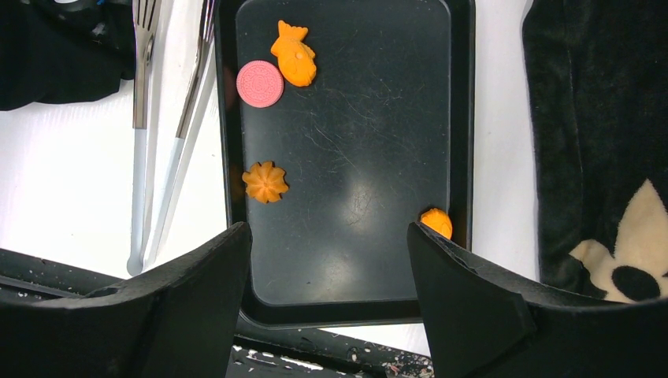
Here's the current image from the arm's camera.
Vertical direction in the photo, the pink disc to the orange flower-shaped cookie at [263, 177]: down.
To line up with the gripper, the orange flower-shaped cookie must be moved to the right in this image.
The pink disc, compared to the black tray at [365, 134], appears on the left side in the image.
